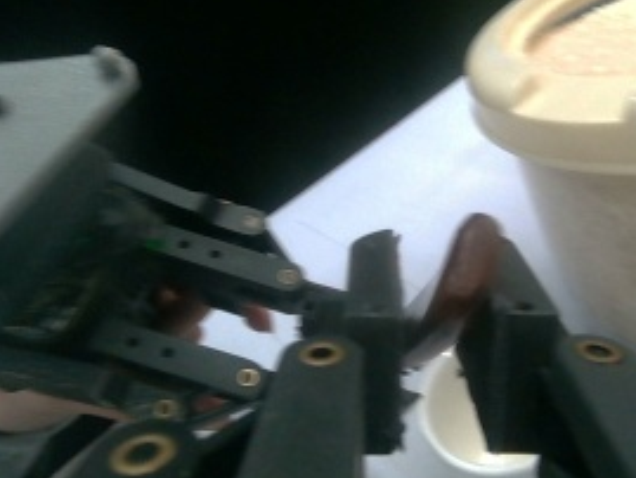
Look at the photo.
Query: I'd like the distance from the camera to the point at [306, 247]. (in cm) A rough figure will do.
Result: 47 cm
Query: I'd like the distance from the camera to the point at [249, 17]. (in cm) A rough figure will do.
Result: 114 cm
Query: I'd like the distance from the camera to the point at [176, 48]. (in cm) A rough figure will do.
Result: 109 cm
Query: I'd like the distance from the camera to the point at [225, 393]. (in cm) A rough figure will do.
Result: 14 cm
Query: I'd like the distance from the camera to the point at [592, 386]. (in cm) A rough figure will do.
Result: 6 cm
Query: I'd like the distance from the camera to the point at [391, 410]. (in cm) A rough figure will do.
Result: 8 cm
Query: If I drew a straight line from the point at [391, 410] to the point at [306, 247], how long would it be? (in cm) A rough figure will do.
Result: 40 cm
